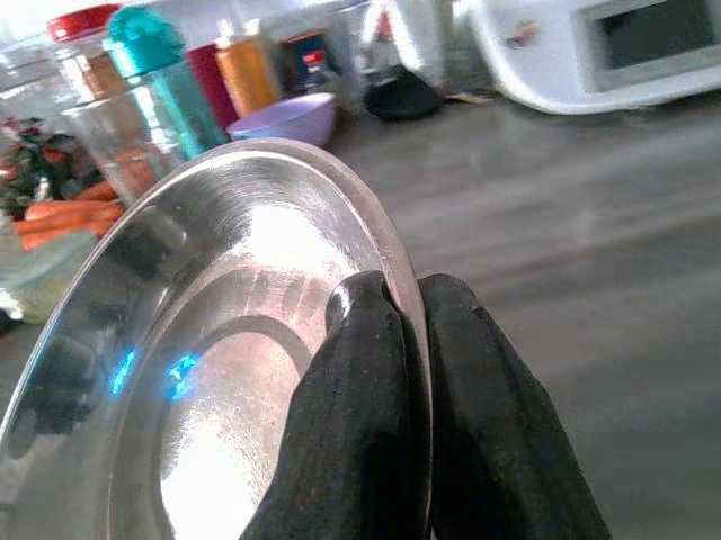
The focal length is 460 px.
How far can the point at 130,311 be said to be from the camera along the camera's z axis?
0.591ft

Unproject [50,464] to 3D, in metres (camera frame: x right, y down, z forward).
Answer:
(-0.107, 0.068, 0.156)

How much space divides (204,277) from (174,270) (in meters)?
0.013

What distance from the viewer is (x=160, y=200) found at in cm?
16.7

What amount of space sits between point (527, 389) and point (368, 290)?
0.033 m

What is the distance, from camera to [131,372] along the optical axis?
0.178 metres

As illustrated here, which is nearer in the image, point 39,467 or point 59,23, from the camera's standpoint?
point 39,467

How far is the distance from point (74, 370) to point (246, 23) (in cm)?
58.7

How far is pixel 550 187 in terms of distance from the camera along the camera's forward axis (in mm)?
311

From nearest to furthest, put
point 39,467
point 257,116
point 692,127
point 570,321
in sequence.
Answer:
point 39,467 → point 570,321 → point 692,127 → point 257,116

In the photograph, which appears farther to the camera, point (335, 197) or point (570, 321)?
point (570, 321)

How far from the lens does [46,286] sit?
0.365 meters

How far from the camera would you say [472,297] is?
0.084 m

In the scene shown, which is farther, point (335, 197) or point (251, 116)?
point (251, 116)

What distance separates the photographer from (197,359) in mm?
166

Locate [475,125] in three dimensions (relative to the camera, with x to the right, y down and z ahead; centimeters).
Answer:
(11.4, -14.0, 45.8)

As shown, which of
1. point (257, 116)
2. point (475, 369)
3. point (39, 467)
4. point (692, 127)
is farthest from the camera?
point (257, 116)

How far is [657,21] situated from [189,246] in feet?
1.258

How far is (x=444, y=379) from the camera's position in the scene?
0.066m

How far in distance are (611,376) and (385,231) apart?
0.131m

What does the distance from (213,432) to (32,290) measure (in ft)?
0.989

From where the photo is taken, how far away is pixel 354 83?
1.978ft

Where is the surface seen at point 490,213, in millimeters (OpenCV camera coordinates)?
(86, -35, 305)
